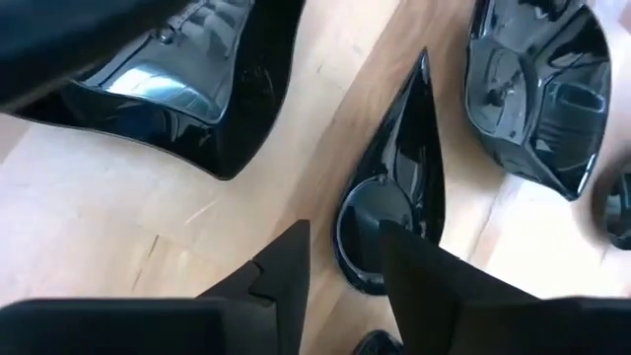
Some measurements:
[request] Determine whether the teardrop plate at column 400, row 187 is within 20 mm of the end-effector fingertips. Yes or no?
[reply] No
